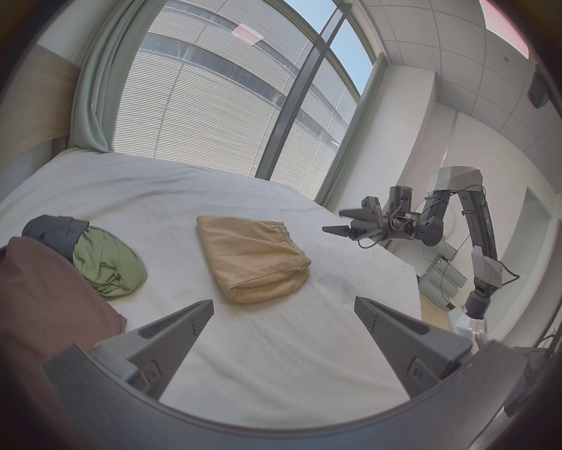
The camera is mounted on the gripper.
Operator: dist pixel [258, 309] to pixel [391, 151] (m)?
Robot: Estimated: 2.244 meters.
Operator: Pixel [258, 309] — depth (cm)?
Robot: About 23.9 centimeters.
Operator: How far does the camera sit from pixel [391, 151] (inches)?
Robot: Maybe 61.3 inches.
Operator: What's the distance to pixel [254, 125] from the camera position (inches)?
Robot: Its depth is about 47.1 inches.
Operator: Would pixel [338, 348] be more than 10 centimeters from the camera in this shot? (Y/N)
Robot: Y
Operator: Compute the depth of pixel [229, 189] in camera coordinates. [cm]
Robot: That's 74.7 centimeters.
